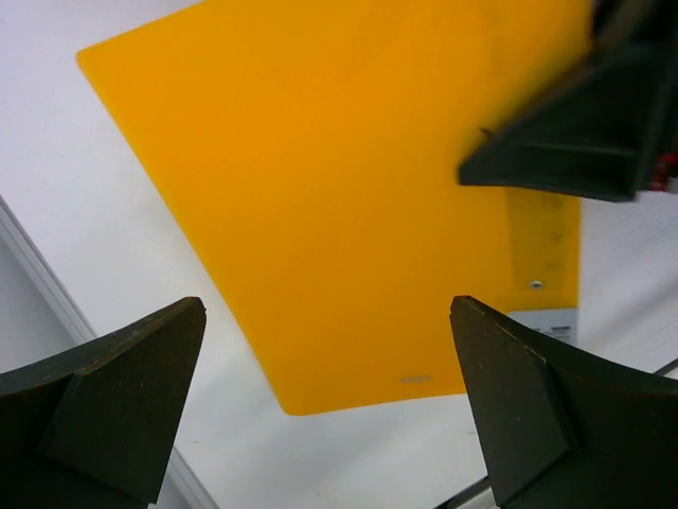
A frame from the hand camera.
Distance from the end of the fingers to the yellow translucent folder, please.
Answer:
0.111 meters
